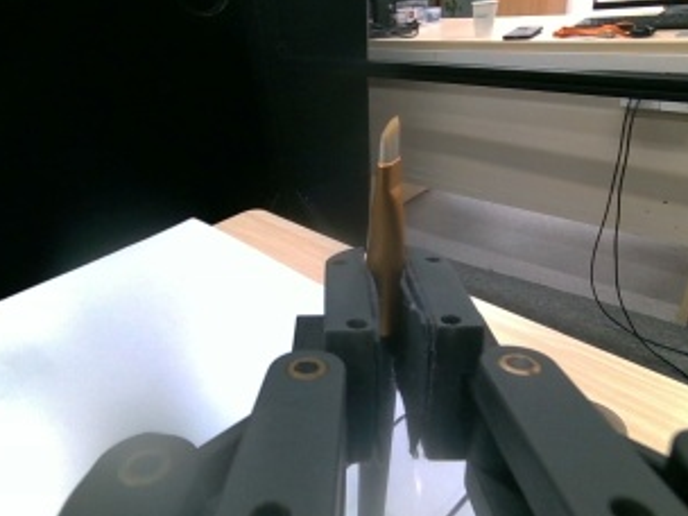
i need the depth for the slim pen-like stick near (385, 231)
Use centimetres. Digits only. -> 9.5
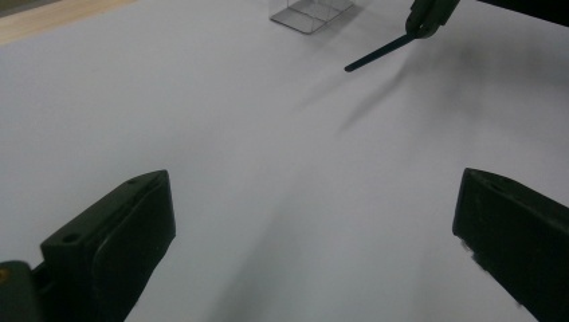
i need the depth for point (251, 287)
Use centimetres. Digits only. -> 15.5
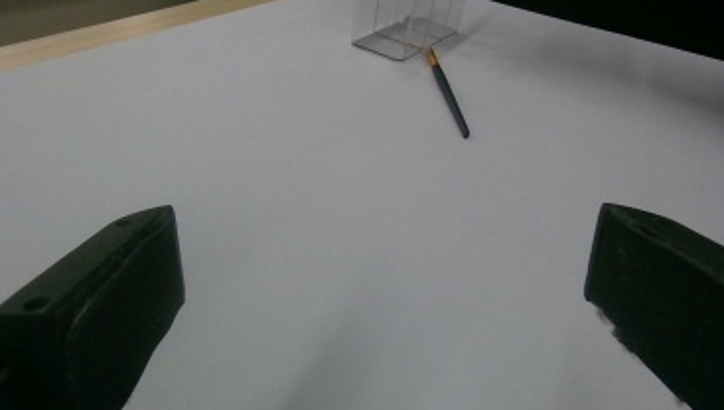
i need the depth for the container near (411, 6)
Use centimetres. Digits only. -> 36.1
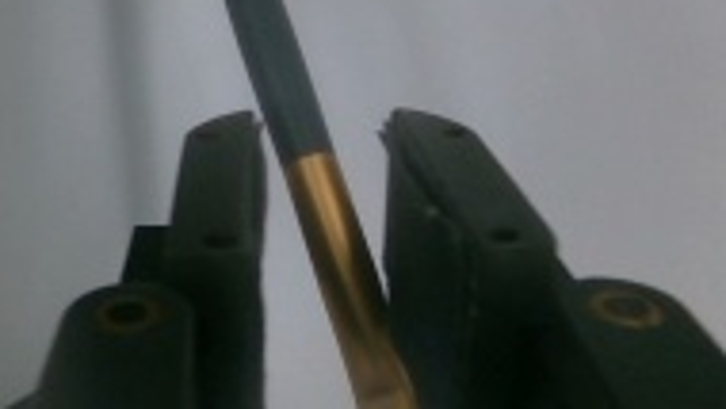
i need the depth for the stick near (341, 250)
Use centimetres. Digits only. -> 9.1
